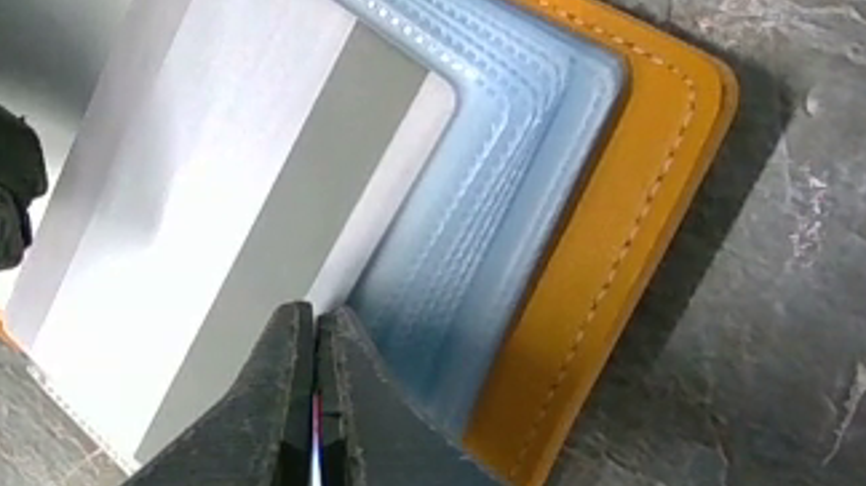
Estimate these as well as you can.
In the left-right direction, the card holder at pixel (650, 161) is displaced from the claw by 1.5 inches to the right.
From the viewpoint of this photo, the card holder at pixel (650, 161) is 4.8 inches away.
